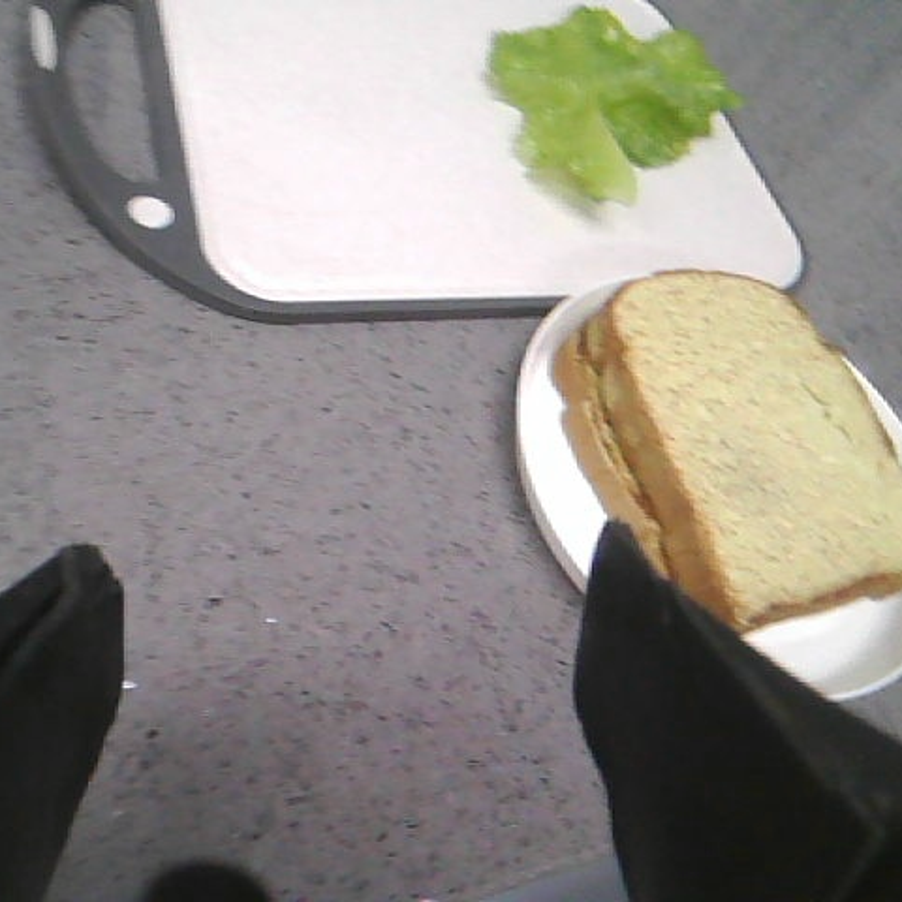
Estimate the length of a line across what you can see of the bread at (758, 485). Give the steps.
Real size ≈ 13.5 cm
Endpoints: (629, 284), (834, 604)
Size in pixels = √((834 − 629)² + (604 − 284)²) = 380 px
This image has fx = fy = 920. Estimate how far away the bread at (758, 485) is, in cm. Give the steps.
Depth = focal length × real size ÷ size in pixels = 920 × 13.5 ÷ 380 = 32.7 cm
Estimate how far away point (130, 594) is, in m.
0.278
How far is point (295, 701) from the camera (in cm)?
27.6
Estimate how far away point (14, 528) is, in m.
0.278
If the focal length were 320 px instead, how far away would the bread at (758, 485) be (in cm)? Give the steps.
Depth = focal length × real size ÷ size in pixels = 320 × 13.5 ÷ 380 = 11.4 cm
